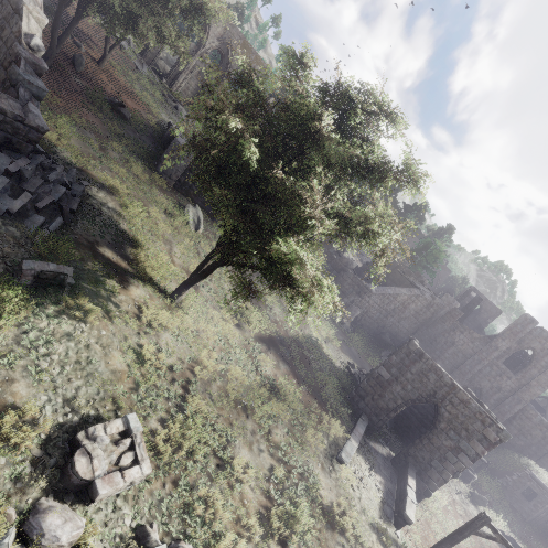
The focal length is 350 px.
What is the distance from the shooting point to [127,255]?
43.3 feet

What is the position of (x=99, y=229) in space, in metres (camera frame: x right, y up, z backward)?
(-6.41, 1.59, -12.85)

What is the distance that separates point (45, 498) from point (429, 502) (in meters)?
19.4

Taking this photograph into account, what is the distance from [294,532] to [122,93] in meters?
28.5

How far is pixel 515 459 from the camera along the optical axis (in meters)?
28.6

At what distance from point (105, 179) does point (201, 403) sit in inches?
440

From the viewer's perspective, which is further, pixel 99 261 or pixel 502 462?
pixel 502 462

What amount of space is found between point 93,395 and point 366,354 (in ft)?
86.1

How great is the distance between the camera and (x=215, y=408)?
11287mm

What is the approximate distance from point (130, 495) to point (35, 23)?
1475 cm

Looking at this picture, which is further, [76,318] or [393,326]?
[393,326]

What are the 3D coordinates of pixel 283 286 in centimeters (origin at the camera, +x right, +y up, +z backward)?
(26, -35, -960)

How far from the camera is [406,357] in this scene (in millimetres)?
18482

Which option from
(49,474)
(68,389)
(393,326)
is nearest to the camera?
(49,474)

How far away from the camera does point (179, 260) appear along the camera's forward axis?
16543 millimetres

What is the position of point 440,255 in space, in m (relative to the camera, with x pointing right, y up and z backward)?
(21.89, 2.33, -47.36)

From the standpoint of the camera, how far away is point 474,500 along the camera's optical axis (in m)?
23.2

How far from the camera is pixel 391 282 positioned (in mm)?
42914

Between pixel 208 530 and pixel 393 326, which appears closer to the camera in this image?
pixel 208 530

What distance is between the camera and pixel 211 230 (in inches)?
892

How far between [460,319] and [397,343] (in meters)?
13.2

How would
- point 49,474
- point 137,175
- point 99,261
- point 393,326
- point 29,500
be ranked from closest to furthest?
point 29,500, point 49,474, point 99,261, point 137,175, point 393,326

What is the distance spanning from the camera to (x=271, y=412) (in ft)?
42.8
